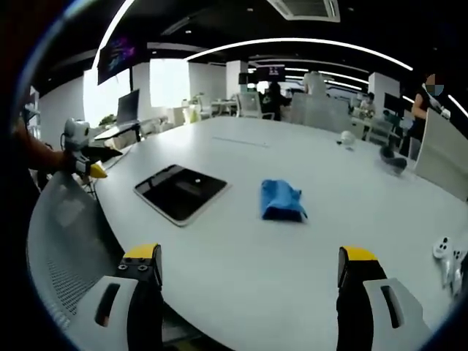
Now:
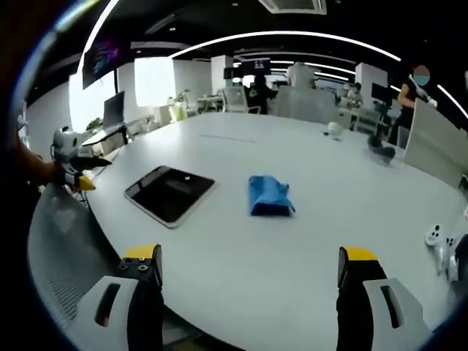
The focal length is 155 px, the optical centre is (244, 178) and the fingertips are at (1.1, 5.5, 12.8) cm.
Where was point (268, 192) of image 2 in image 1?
[281, 197]
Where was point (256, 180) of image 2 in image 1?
[269, 184]
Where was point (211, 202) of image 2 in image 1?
[222, 203]
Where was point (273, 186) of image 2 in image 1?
[286, 191]
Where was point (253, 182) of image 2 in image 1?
[266, 186]
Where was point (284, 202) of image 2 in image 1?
[296, 208]
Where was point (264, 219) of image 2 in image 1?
[275, 223]
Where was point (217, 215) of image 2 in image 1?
[228, 217]
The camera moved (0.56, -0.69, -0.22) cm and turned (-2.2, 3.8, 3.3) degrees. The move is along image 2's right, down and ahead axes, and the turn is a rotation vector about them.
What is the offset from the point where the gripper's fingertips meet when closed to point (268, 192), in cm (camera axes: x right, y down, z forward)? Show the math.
Same point in image 1: (281, 197)
Lens distortion: small
Without the rotation = (281, 197) rotated by (2.2, -3.8, -3.3) degrees = (271, 189)
Parallax in x = 271 - 268 = 3 px, too small to triangulate
Depth by eye ≈ 29.3 cm
Right of the camera ≈ 4.7 cm
Down from the camera ≈ 2.7 cm
From the fingertips = (right, down, depth) - fingertips = (4.7, 2.7, 29.3) - (1.1, 5.5, 12.8) = (3.6, -2.8, 16.5) cm
Would closing now pinch that exact spot? no
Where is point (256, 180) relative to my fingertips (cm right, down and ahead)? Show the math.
Same point in image 1: (269, 184)
Lens distortion: small
Without the rotation = (269, 184) rotated by (2.2, -3.8, -3.3) degrees = (259, 177)
Parallax in x = 259 - 256 = 3 px, too small to triangulate
Depth by eye ≈ 34.2 cm
Right of the camera ≈ 2.7 cm
Down from the camera ≈ 0.3 cm
From the fingertips = (right, down, depth) - fingertips = (2.7, 0.3, 34.2) - (1.1, 5.5, 12.8) = (1.6, -5.2, 21.4) cm
Would closing now pinch that exact spot? no
